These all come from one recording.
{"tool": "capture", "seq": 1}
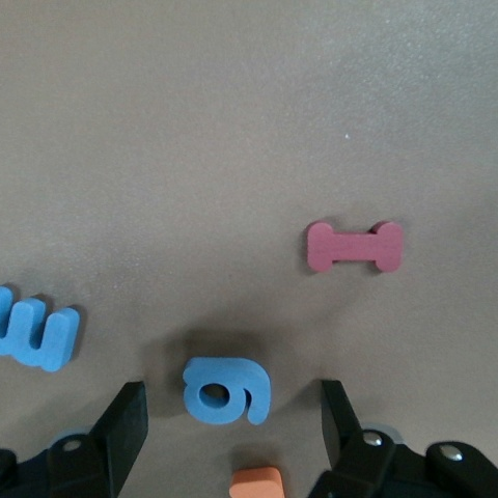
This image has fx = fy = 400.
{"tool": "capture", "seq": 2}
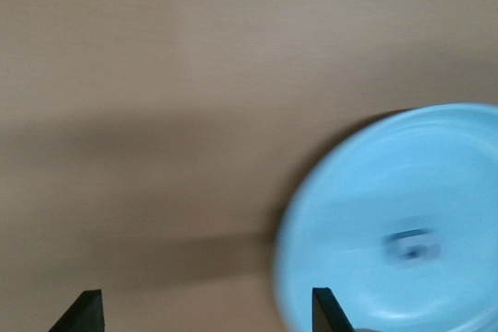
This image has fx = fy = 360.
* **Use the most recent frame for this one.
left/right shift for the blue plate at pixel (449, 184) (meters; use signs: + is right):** 0.16
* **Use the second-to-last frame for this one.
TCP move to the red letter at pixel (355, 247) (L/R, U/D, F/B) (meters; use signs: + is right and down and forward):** [0.04, -0.06, -0.02]
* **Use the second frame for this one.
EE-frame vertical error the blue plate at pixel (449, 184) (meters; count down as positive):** -0.04
